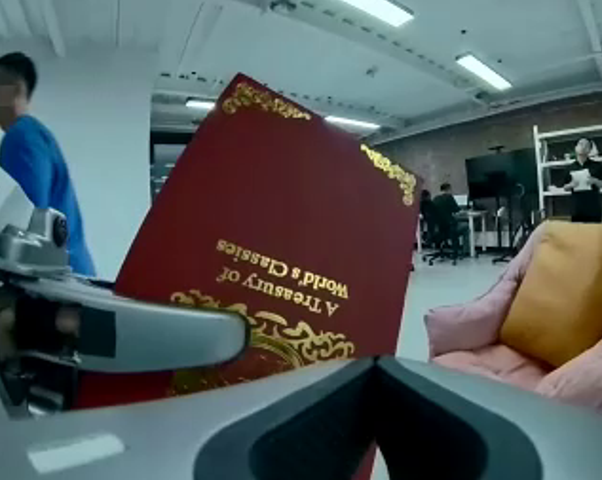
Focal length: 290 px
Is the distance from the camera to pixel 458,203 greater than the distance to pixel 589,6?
Yes.

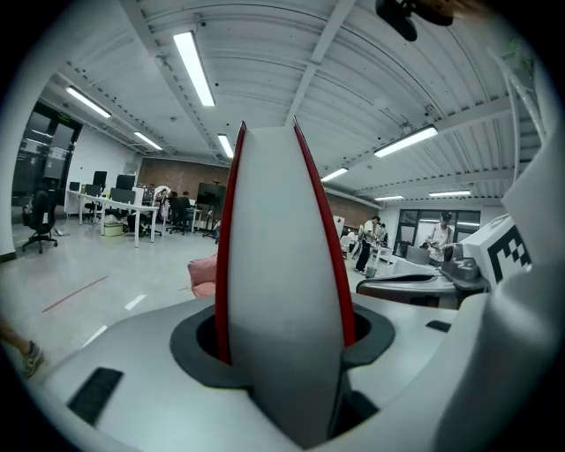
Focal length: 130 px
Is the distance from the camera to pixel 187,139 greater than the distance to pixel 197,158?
No.

